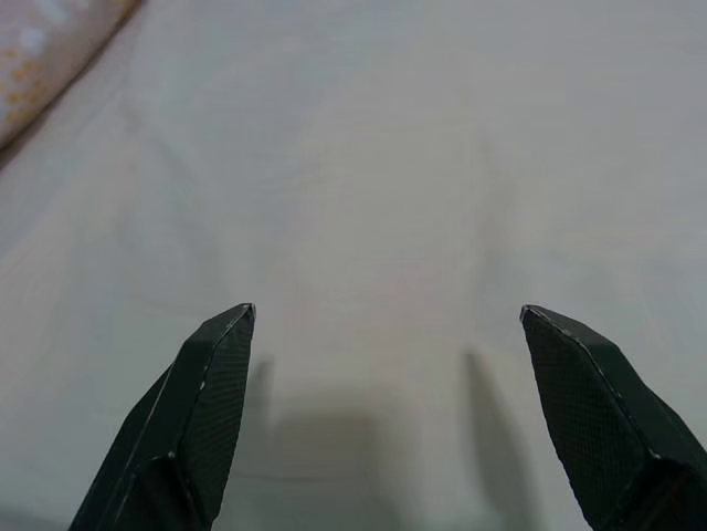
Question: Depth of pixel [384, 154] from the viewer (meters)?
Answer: Around 0.221 meters

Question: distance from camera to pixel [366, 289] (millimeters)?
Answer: Around 172 millimeters

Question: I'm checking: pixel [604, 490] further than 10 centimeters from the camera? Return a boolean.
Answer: False

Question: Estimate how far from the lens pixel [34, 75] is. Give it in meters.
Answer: Around 0.344 meters

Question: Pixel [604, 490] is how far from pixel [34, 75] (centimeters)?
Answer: Around 43.4 centimeters

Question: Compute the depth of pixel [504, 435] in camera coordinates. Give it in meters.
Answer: Around 0.134 meters

